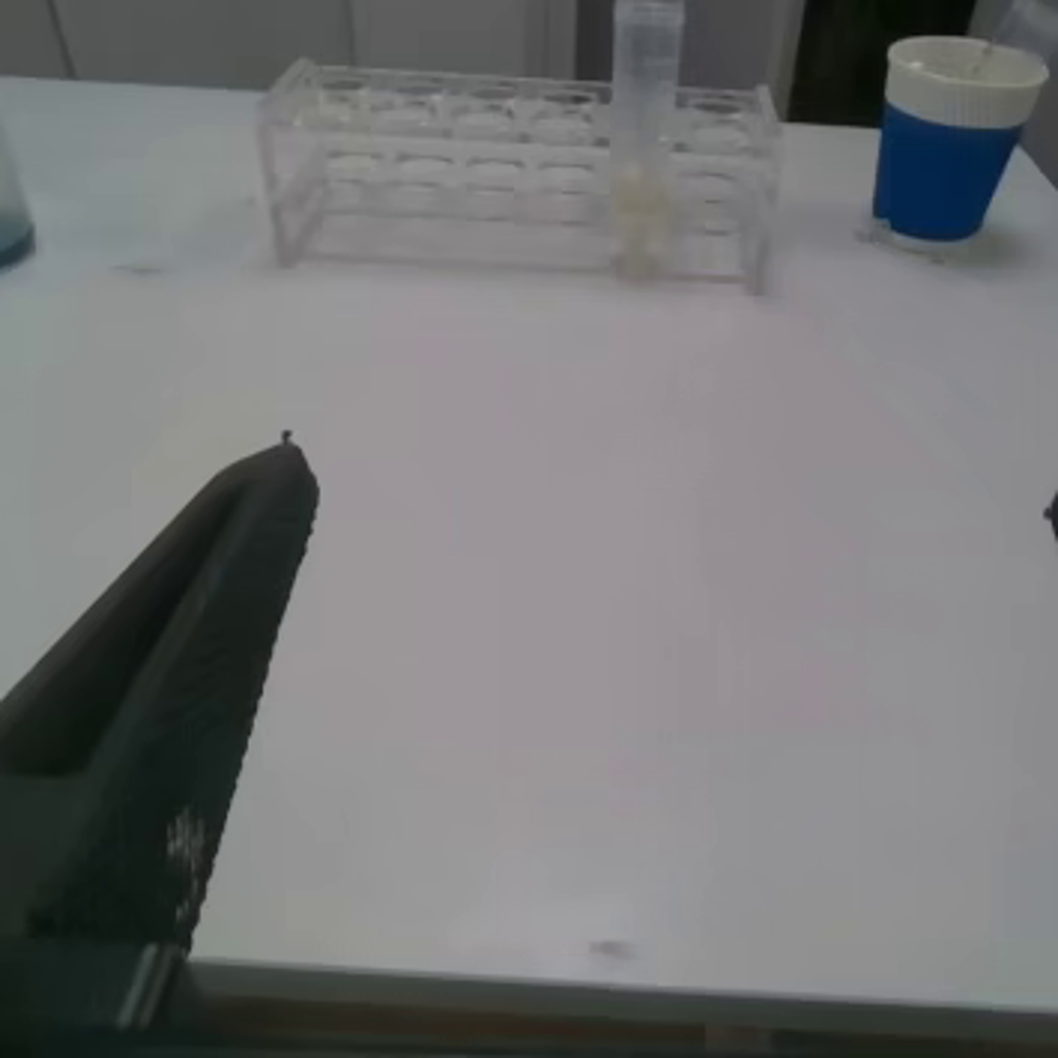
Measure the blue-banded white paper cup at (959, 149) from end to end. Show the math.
Real size ≈ 10.0 cm
Edge pixels: (950, 240), (970, 41)
Size in the image = √((970 - 950)² + (240 - 41)²) = 200 px
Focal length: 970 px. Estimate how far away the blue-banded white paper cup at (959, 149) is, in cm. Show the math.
Depth = focal length · real size / size in the image = 970 · 10.0 / 200 = 48.5 cm
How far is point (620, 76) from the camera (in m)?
0.441
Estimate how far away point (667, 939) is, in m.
0.229
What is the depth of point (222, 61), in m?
1.323
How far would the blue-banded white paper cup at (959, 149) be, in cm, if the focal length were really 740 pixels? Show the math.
Depth = focal length · real size / size in the image = 740 · 10.0 / 200 = 37.0 cm
